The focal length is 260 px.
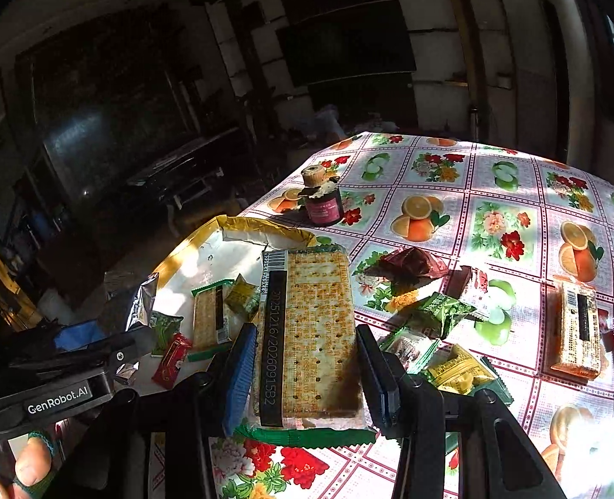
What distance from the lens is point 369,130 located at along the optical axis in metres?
2.050

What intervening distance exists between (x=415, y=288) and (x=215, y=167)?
5.792ft

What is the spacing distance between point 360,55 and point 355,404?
2.505 metres

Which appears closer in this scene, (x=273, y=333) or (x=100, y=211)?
(x=273, y=333)

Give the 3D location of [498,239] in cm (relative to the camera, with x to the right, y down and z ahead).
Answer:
(24.6, -1.6, 26.9)

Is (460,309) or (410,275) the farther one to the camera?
(410,275)

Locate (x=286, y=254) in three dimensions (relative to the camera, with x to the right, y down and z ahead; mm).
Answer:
(-11, 3, 143)

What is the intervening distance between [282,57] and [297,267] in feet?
9.387

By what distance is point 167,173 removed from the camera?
146.0 centimetres

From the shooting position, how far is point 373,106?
2.140 m

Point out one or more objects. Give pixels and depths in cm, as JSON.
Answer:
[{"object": "cracker pack", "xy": [312, 330], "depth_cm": 11.1}, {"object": "counter", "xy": [516, 189], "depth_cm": 29.1}]

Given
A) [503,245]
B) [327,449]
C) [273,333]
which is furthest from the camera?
[503,245]

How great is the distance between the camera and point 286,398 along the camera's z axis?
0.092 metres

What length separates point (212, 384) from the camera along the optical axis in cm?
7.3

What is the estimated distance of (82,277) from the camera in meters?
1.953

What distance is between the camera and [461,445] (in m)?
0.055

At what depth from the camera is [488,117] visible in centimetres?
148.4
